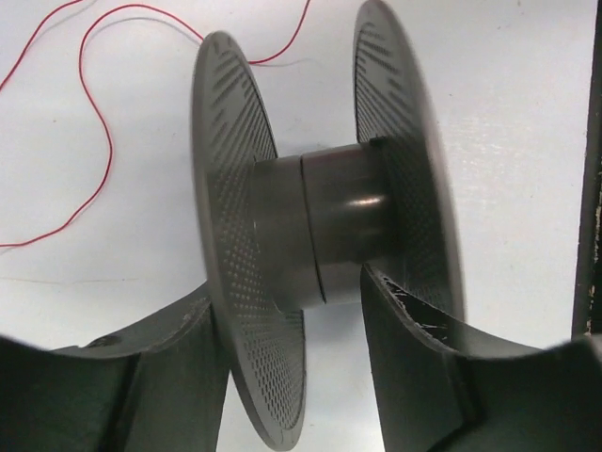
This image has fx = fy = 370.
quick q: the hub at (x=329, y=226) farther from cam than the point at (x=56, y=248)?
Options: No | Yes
No

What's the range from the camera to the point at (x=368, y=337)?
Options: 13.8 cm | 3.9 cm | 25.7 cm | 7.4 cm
13.8 cm

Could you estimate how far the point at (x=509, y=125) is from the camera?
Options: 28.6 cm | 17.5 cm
28.6 cm

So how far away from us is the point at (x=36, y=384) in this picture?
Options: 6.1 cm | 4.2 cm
4.2 cm

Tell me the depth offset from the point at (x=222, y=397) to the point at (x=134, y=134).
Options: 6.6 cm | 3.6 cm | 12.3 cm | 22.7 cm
22.7 cm

